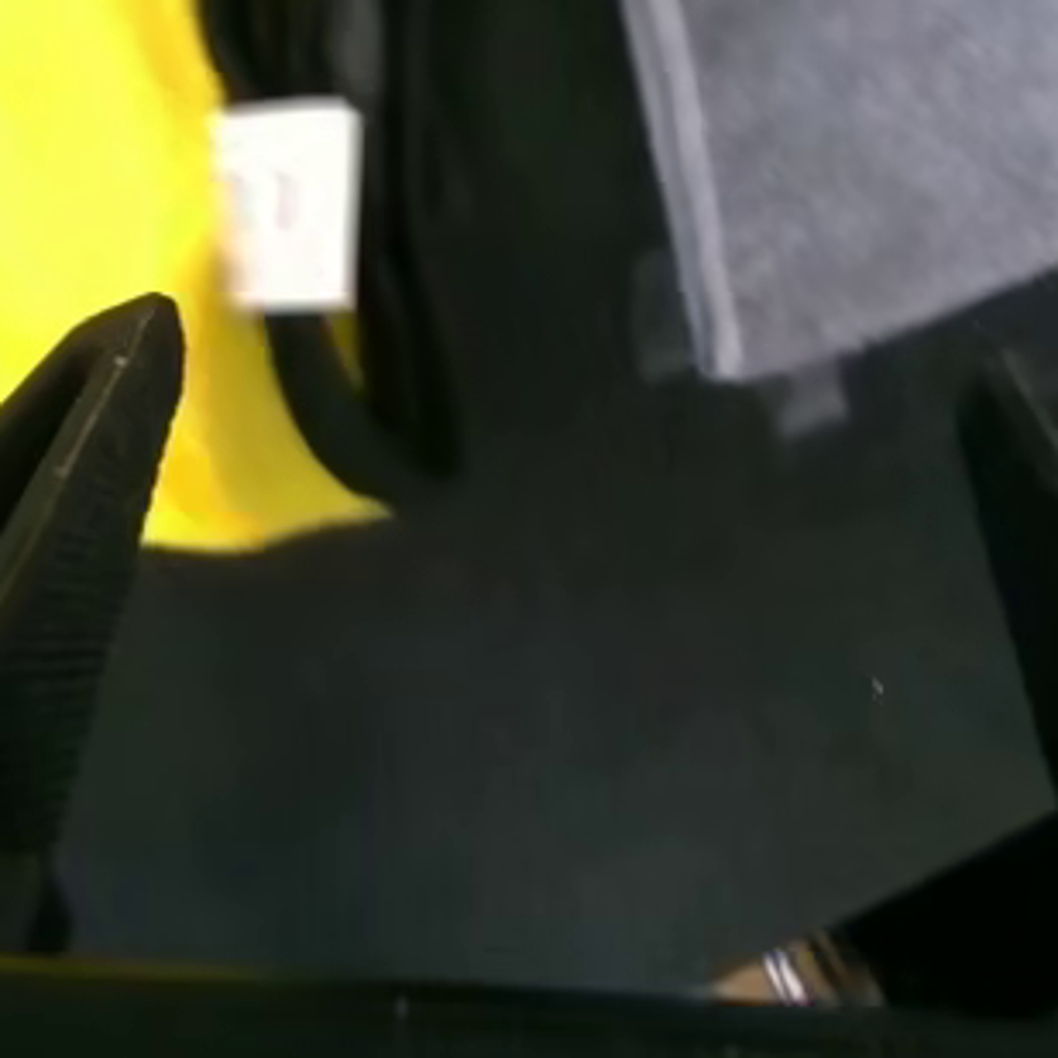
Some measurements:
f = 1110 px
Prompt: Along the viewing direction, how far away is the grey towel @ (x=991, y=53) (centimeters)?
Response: 22 cm

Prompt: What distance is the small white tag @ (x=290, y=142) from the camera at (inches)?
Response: 5 in

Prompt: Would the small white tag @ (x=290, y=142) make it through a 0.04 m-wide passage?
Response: yep

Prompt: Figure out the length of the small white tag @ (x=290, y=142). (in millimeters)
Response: 24 mm

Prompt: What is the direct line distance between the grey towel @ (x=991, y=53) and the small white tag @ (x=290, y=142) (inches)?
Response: 6 in

